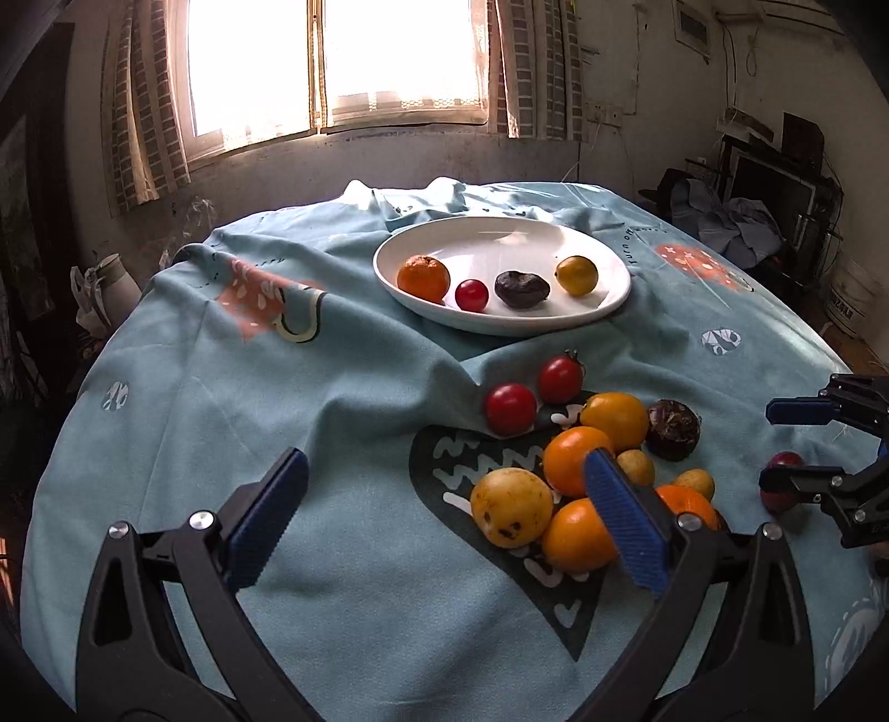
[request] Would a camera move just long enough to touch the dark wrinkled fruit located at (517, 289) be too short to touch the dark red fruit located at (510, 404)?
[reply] No
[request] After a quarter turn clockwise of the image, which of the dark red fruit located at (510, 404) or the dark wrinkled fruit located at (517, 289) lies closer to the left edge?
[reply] The dark red fruit
